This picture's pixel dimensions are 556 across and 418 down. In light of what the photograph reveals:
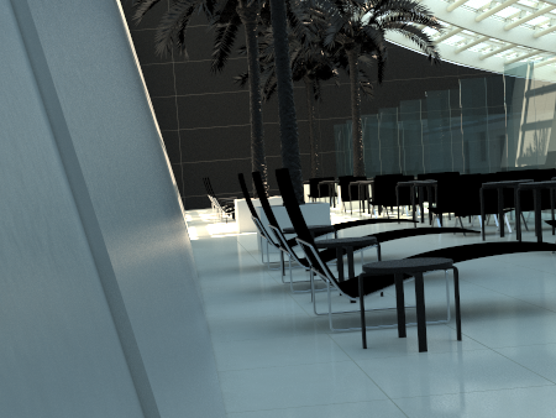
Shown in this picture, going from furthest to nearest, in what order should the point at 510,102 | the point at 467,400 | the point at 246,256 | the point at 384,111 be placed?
the point at 384,111, the point at 510,102, the point at 246,256, the point at 467,400

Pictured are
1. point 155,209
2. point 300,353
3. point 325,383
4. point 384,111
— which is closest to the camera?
point 155,209

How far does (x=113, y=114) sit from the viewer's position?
9.60ft

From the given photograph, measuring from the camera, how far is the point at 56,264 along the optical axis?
1.03m

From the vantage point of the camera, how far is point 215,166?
40403 millimetres

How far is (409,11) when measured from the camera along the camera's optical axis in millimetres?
28273

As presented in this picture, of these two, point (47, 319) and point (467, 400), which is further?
point (467, 400)

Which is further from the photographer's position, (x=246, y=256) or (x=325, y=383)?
(x=246, y=256)

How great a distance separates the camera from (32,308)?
2.69 ft

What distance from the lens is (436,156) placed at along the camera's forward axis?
79.2 ft

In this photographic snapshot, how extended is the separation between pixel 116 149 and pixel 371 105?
38704mm

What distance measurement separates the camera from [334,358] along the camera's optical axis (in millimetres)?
6413

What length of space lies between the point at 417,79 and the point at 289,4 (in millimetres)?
20359

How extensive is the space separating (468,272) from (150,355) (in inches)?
371

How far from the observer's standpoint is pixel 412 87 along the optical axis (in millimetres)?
40986

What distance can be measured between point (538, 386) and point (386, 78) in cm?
3623

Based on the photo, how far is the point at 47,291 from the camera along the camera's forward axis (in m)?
0.92

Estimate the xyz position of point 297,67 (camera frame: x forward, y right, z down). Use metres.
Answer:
(36.98, 0.63, -4.72)

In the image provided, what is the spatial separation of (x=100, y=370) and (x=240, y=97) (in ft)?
130

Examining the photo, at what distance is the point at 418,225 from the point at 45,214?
732 inches

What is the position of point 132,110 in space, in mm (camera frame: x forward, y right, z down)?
(5446, -730, -487)

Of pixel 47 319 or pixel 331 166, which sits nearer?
pixel 47 319

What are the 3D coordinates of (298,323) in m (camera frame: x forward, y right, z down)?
(8.01, 0.15, 0.86)
